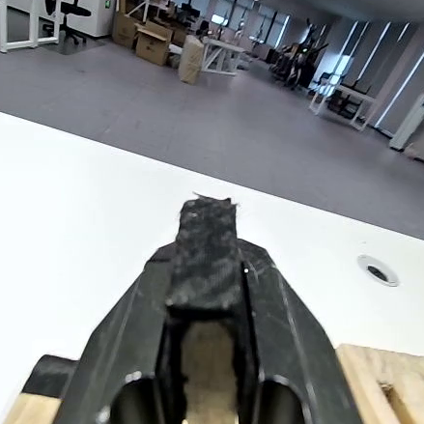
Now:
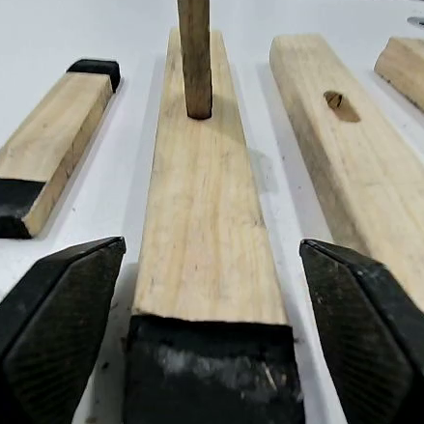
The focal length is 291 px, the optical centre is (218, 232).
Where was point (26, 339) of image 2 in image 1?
on the gripper
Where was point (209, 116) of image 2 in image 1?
out of view
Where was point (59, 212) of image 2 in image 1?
out of view
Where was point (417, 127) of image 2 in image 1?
out of view
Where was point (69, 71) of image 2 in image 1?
[25, 385]
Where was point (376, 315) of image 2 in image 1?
on the gripper
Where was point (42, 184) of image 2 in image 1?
out of view
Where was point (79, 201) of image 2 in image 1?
out of view
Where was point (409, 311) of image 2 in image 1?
on the gripper
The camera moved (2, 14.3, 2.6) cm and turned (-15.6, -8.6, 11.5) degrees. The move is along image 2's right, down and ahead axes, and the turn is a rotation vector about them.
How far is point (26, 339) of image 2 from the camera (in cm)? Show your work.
Match in image 1: it moves with the camera, so can't triangulate
Depth: about 5.3 cm
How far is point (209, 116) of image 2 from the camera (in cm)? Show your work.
Match in image 1: out of view, so can't triangulate
Depth: about 13.1 cm
